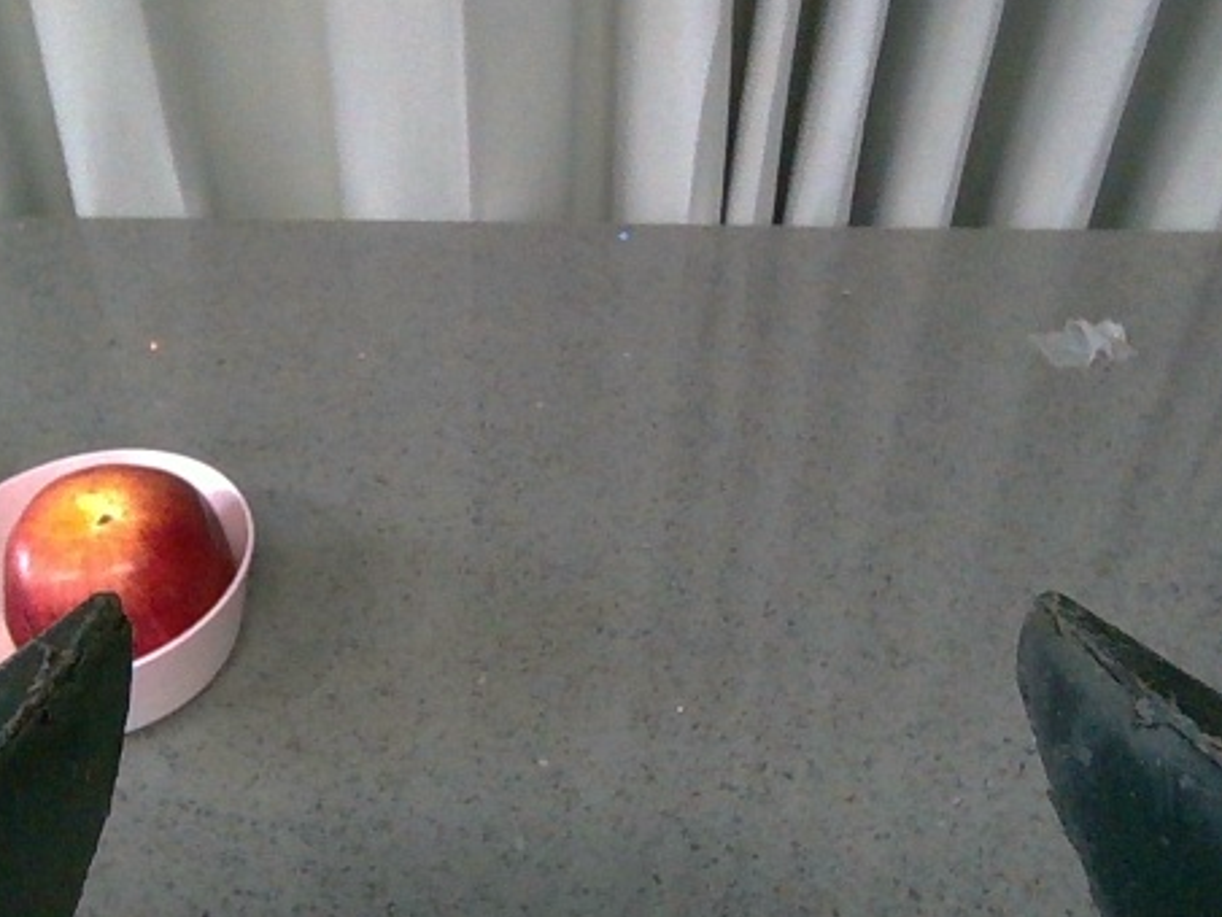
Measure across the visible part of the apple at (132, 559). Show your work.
Actual size ~ 7.7 cm
Opposite edges: (6, 546), (234, 571)
Size in pixels = sqrt((234 - 6)**2 + (571 - 546)**2) = 229 px
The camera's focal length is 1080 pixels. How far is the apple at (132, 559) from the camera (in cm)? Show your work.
Distance = focal length * actual size / size in pixels = 1080 * 7.7 / 229 = 36.3 cm
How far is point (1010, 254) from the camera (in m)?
0.695
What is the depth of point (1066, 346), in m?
0.592
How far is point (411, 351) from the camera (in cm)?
59.1
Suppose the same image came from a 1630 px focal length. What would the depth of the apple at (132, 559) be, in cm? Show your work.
Distance = focal length * actual size / size in pixels = 1630 * 7.7 / 229 = 54.8 cm
